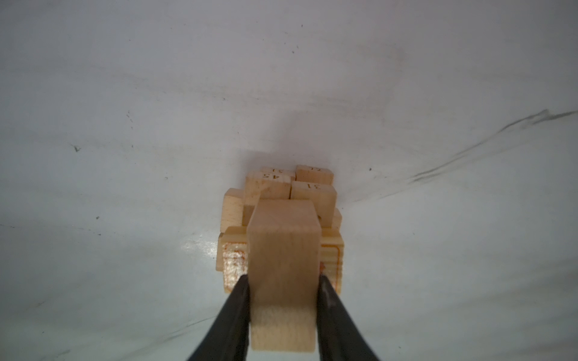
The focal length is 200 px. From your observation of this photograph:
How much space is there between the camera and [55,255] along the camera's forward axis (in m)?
0.171

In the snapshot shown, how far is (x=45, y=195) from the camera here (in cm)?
15.9

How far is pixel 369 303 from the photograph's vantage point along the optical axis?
0.562 ft

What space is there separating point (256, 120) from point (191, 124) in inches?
1.82

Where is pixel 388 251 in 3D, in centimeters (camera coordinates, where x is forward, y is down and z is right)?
(16.1, 6.0, 8.4)

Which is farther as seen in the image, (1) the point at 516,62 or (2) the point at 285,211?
(1) the point at 516,62

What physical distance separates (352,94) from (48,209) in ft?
0.817

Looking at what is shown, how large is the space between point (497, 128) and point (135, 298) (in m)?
0.310

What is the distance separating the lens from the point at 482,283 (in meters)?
0.164

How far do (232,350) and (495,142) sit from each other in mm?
195

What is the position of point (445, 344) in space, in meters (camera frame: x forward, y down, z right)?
(0.178, 0.143, 0.144)

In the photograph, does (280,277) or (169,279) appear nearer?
(280,277)

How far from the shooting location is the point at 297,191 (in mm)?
108

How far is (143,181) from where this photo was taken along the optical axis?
0.506 feet

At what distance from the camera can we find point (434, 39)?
129 millimetres

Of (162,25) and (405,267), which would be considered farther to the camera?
(405,267)

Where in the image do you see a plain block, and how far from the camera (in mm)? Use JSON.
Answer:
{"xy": [283, 243], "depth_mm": 80}

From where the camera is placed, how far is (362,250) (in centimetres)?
16.1
